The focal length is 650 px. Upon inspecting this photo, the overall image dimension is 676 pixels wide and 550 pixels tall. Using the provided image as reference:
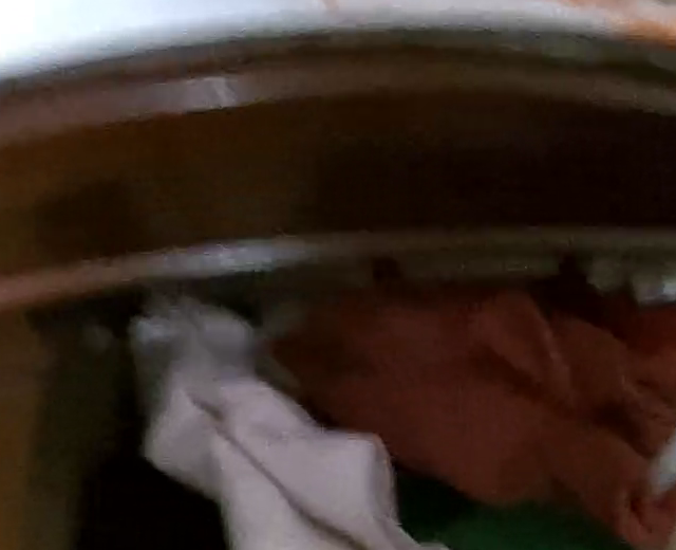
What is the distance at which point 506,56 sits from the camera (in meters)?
0.122

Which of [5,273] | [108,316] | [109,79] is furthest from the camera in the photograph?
[108,316]

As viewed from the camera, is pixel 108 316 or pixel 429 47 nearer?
pixel 429 47

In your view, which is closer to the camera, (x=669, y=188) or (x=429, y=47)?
(x=429, y=47)

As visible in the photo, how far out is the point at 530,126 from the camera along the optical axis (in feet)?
0.436

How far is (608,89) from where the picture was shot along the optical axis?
0.128 m

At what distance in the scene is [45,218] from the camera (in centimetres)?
12.9

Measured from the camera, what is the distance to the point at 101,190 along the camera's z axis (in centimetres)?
12.7

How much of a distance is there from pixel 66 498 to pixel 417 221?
0.103 metres

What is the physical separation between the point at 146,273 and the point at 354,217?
0.051m

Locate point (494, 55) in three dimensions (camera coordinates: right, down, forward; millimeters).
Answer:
(33, -44, 122)

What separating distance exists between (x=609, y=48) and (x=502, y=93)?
29 mm

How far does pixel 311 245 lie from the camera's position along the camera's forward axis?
15.3 centimetres

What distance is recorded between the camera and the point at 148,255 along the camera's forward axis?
145 mm

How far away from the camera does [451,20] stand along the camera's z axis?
12.3cm

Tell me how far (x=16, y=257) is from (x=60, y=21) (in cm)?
5.7

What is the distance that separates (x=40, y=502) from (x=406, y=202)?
0.348 ft

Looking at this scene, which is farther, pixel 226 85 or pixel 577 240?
pixel 577 240

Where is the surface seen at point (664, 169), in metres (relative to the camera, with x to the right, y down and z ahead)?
(0.083, -0.031, 0.148)

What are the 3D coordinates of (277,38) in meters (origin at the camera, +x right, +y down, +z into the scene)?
(-0.009, -0.045, 0.117)

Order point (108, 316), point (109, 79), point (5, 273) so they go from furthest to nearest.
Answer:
1. point (108, 316)
2. point (5, 273)
3. point (109, 79)

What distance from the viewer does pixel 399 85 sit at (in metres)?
0.120
